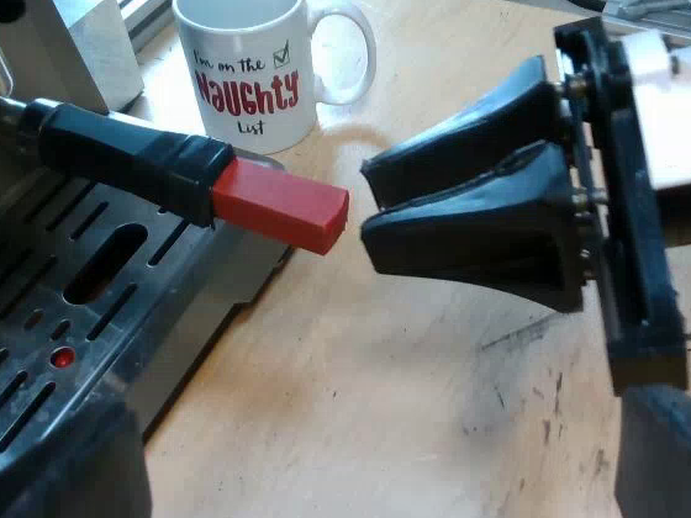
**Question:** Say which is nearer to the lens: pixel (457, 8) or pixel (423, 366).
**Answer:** Pixel (423, 366).

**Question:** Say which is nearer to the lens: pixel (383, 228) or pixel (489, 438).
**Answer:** Pixel (383, 228).

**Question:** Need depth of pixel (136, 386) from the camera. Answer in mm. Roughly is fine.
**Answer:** Roughly 341 mm.

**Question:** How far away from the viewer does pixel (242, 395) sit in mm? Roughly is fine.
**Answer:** Roughly 389 mm.

